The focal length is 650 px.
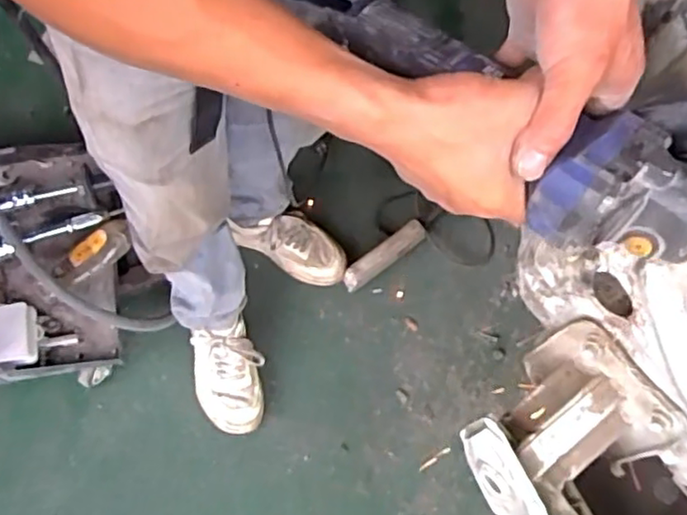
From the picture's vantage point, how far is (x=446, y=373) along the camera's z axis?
1.18 metres

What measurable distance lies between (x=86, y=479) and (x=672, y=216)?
99.3 cm

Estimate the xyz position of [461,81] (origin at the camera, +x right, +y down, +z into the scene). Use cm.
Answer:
(6.3, -9.5, 35.9)

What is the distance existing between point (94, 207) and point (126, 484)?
464 millimetres

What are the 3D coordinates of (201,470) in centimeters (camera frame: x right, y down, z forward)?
(-23.6, 35.2, 107.3)

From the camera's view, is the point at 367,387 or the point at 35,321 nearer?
the point at 35,321

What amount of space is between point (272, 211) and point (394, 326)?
0.31 meters

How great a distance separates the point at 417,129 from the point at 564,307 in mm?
372

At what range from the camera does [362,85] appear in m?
0.35

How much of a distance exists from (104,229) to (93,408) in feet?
1.03

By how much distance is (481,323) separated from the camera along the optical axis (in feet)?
4.02

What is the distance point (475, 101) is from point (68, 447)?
993 millimetres

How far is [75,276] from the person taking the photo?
1035mm

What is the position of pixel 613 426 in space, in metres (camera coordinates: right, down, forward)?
(0.259, 0.164, 0.667)

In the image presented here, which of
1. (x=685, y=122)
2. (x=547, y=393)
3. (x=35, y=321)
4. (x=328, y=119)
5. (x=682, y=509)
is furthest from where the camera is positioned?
(x=35, y=321)

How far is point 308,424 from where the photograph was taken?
1.12 m

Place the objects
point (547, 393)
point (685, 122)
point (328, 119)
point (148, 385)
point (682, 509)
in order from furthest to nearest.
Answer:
point (148, 385)
point (682, 509)
point (547, 393)
point (685, 122)
point (328, 119)

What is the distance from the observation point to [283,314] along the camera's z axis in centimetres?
118.1

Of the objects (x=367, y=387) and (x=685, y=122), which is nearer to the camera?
(x=685, y=122)

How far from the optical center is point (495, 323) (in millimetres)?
1226

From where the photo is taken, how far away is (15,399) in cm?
112.6

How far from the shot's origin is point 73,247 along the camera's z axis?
3.407 ft

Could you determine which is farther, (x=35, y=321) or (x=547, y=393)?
(x=35, y=321)
